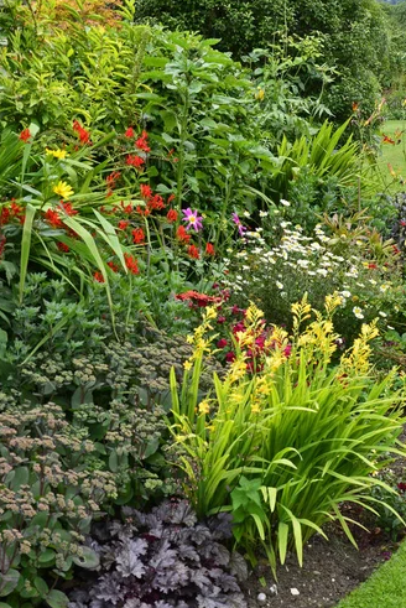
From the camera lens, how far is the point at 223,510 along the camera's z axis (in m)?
3.04

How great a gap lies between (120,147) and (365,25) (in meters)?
4.58

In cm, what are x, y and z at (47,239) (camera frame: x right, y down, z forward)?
(-65, -27, 359)

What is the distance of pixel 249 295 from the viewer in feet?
15.0

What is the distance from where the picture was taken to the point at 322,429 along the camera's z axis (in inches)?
126

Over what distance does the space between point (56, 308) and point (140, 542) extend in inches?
35.5

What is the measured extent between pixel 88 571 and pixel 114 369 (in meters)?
0.75

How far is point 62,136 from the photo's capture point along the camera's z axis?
4.20 m

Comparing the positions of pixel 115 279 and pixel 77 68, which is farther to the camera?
pixel 77 68

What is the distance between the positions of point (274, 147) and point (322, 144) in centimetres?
45

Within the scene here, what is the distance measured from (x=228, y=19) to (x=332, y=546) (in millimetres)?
5645

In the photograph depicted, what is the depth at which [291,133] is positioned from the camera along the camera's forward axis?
6.87m

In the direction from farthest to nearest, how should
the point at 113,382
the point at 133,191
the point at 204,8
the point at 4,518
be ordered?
the point at 204,8, the point at 133,191, the point at 113,382, the point at 4,518

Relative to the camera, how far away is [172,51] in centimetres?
514

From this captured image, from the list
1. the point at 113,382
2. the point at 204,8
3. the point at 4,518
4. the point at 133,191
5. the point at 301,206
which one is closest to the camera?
the point at 4,518

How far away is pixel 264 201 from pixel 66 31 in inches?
66.2

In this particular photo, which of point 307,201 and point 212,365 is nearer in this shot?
point 212,365

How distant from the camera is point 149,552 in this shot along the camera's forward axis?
2923 millimetres

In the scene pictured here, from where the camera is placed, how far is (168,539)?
2.92 m

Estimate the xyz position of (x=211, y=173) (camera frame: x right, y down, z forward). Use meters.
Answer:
(0.05, -0.77, 5.15)

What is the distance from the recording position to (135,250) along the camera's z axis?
4.26 metres

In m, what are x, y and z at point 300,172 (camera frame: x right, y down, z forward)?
(0.66, -0.90, 5.92)

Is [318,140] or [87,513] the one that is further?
[318,140]
